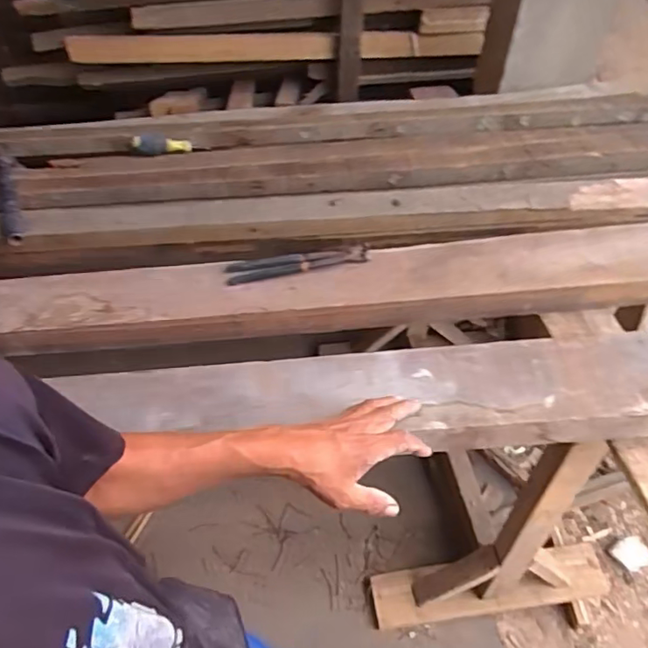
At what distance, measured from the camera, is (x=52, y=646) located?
0.835ft

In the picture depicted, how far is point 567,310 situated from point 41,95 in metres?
2.391

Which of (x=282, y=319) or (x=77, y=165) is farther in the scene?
(x=77, y=165)

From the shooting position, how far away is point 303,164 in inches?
38.88

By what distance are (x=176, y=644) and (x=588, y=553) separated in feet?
4.171

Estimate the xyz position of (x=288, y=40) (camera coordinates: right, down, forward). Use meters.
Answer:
(-0.099, -0.785, 1.459)

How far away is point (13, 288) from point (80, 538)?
64.8cm

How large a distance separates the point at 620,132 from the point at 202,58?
1035 mm

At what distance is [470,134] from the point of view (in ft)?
3.358

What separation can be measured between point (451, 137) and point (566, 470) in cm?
62.3

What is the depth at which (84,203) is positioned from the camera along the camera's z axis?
3.261ft

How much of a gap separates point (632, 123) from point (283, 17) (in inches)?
35.78

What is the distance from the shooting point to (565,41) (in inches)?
44.75

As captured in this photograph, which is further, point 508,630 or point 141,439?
point 508,630

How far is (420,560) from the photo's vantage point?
1382 mm

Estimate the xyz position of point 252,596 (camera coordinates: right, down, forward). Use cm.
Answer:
(-17.7, 66.6, 135.0)

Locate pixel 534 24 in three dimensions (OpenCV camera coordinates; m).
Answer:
(0.439, -0.625, 1.111)

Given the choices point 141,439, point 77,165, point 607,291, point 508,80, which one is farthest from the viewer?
point 508,80

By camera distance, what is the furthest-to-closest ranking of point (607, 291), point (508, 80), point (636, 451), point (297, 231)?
1. point (508, 80)
2. point (297, 231)
3. point (607, 291)
4. point (636, 451)

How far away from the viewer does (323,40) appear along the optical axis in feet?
4.734

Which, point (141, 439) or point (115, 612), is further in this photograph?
point (141, 439)

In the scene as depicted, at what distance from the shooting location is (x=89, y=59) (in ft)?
4.540

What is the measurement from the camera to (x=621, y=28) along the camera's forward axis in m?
1.234
